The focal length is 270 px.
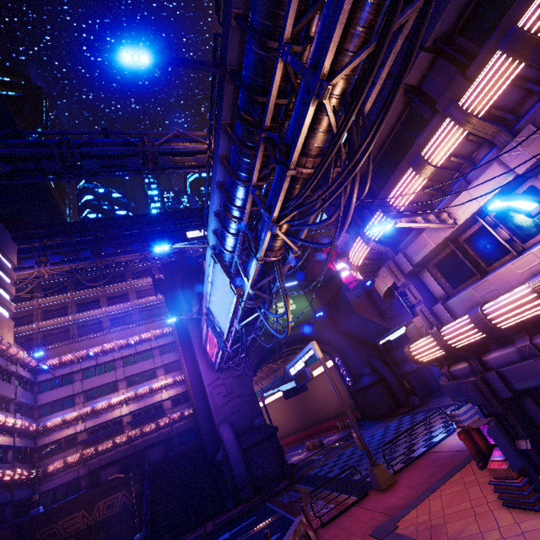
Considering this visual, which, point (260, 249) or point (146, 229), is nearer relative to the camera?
point (260, 249)

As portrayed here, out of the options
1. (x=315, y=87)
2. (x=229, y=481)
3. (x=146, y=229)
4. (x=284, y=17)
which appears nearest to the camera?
(x=315, y=87)

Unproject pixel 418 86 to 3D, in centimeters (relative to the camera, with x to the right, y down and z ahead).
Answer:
(498, -613, 902)

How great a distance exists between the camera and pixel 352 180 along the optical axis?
7691mm

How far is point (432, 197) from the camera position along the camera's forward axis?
9.36 meters

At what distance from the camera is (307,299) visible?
117ft

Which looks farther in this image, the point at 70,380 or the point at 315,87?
the point at 70,380

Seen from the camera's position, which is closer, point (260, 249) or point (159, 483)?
point (260, 249)

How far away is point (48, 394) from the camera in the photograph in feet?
114

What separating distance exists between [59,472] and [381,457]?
1424 inches

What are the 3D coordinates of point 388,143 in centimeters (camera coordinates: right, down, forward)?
(471, -501, 1073)

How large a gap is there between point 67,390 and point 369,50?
45923 millimetres

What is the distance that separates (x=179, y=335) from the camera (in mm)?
32500

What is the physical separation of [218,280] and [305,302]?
20.6 meters

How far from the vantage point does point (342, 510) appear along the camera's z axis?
11.9 metres

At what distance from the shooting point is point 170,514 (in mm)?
23031

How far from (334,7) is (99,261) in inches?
2111

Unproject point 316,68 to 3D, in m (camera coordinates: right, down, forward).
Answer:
(1.23, -5.27, 7.07)

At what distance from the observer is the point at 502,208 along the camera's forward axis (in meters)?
5.34

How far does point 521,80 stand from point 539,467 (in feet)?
32.9

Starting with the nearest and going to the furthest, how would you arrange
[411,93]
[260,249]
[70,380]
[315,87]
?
[315,87], [411,93], [260,249], [70,380]

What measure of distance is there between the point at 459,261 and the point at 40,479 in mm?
45512

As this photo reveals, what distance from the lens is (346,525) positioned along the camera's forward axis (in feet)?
35.0
